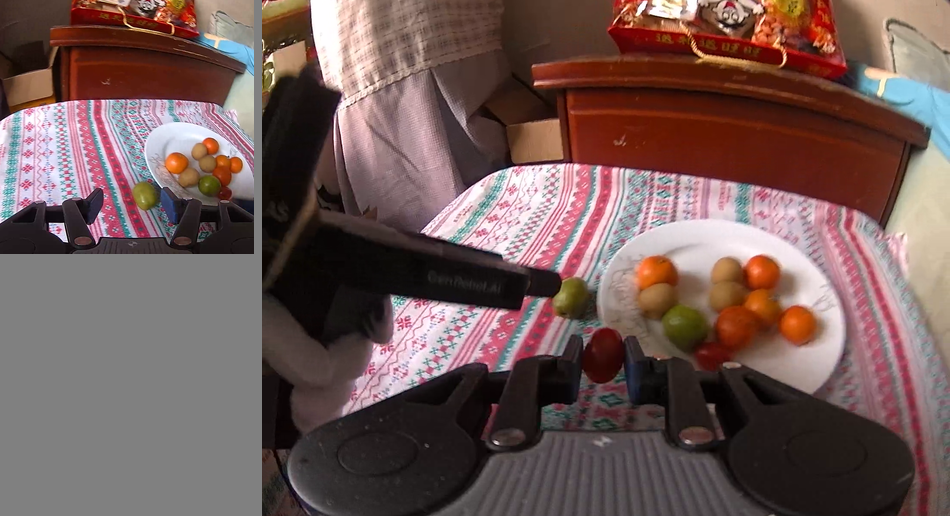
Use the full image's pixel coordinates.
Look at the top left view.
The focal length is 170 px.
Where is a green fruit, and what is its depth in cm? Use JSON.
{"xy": [145, 195], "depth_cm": 19.1}
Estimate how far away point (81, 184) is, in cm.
20.7
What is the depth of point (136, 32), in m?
0.221
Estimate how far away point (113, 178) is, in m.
0.223
